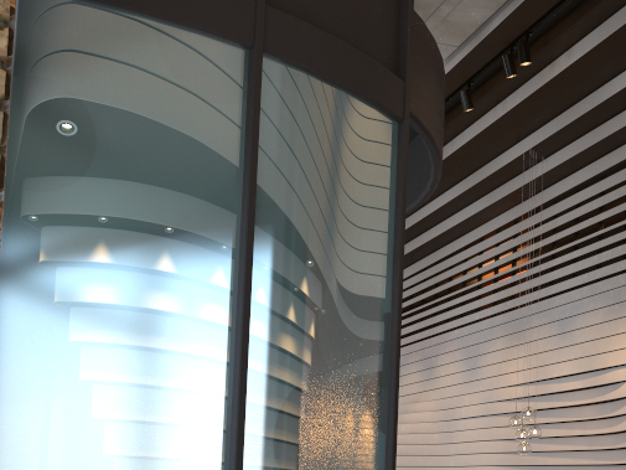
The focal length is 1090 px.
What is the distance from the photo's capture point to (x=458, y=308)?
661 inches

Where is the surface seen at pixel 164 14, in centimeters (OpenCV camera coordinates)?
(-34, -51, 272)

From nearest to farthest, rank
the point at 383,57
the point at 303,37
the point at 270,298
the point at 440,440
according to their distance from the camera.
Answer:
the point at 270,298 < the point at 303,37 < the point at 383,57 < the point at 440,440

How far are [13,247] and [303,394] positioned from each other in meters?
0.80

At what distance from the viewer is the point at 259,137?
9.29 feet

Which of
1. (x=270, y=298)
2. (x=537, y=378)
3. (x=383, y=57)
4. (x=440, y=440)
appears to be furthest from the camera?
(x=440, y=440)

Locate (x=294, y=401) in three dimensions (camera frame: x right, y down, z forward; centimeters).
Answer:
(-5, 42, 278)

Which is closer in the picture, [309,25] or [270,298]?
[270,298]

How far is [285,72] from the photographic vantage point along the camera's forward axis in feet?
9.59

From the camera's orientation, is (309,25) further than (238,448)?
Yes

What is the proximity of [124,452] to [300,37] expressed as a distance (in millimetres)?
1166

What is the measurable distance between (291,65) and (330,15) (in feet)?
0.77

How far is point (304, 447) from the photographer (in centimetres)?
278

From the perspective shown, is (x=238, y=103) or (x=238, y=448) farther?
(x=238, y=103)

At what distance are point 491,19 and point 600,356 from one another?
13.1ft

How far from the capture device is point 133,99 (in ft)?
8.72

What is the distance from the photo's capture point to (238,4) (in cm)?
284

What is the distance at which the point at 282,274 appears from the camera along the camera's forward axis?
2.81 m

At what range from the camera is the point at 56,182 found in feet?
8.34

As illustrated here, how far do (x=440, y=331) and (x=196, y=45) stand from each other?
1489 cm

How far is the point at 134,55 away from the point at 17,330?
2.30 feet

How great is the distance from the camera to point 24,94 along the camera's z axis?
256 centimetres

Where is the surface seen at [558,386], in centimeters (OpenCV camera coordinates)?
(307, 187, 1344)
